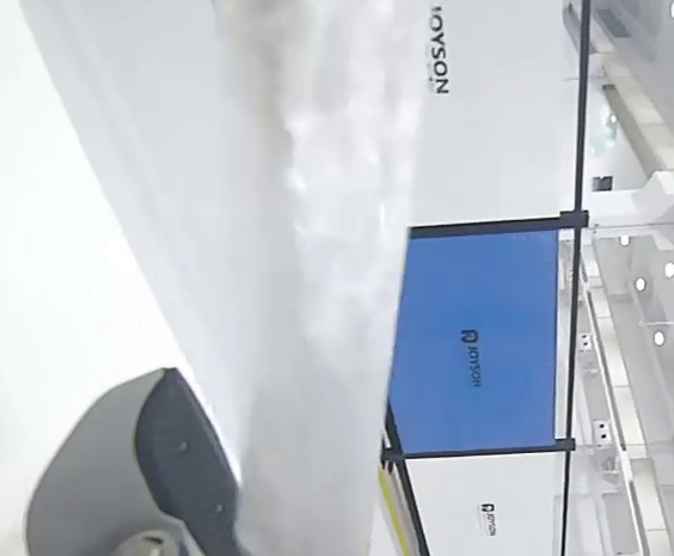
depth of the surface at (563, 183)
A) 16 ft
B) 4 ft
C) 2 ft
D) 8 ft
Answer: D
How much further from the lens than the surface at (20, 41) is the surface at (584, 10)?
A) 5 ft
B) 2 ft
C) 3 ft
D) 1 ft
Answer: A
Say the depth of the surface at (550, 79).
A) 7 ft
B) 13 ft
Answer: A
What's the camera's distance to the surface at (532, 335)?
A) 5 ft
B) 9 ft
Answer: B
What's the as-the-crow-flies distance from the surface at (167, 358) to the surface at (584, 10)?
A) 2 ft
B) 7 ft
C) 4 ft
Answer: B
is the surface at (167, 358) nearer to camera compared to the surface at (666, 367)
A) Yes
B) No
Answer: A
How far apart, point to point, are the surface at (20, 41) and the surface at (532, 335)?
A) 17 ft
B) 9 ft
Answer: B
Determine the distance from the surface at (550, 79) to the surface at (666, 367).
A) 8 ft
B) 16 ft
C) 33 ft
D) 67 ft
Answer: C
